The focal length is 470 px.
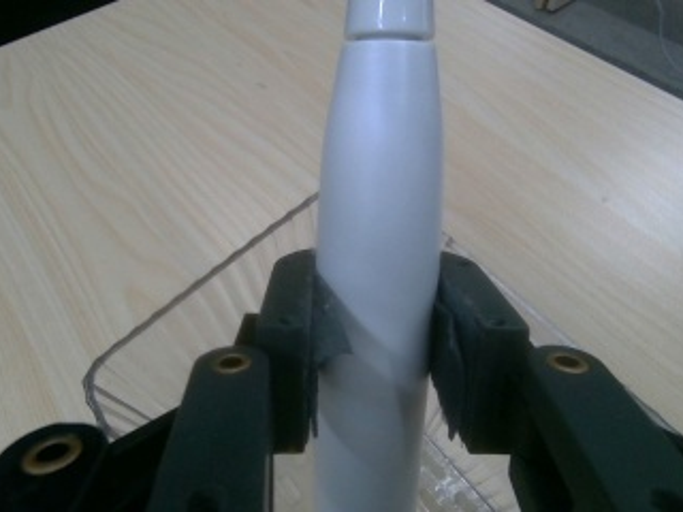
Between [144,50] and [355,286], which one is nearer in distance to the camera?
[355,286]

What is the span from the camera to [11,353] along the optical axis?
22.3 cm

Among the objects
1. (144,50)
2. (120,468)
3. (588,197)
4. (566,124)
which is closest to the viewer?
(120,468)

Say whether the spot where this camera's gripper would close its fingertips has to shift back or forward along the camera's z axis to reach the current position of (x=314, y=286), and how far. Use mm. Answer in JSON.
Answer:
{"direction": "back", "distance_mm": 23}

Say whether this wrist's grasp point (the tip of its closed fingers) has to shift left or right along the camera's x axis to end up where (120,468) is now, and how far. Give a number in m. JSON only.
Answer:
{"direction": "left", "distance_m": 0.035}

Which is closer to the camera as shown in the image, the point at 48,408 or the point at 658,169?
the point at 48,408

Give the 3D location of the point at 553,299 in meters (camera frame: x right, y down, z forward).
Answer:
(0.108, 0.022, 0.238)

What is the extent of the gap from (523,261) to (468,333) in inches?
7.44

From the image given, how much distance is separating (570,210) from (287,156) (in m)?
0.172

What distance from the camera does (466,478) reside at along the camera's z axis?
0.625 feet

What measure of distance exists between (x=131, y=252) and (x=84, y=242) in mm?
30

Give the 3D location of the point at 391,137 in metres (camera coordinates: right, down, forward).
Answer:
(0.009, -0.020, 0.080)

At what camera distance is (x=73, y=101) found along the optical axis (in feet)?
1.073

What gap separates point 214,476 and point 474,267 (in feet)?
0.214

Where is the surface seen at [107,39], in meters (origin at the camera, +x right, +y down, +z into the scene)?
(-0.190, -0.176, 0.369)

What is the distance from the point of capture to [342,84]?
0.084 m

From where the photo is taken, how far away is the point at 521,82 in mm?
331

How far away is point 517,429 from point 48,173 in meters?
0.314

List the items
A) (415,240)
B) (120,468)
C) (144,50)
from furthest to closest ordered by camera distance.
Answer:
(144,50), (415,240), (120,468)

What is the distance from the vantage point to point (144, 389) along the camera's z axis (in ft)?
0.701

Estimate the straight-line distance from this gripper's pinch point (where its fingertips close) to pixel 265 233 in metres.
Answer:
0.158

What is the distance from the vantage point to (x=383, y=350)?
0.088 meters

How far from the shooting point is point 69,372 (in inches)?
8.58

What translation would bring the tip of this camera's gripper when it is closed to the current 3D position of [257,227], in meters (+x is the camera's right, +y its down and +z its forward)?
(-0.054, -0.023, 0.152)

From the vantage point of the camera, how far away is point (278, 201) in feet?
0.900

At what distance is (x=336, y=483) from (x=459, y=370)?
0.130 feet

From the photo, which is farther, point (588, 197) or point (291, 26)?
point (291, 26)
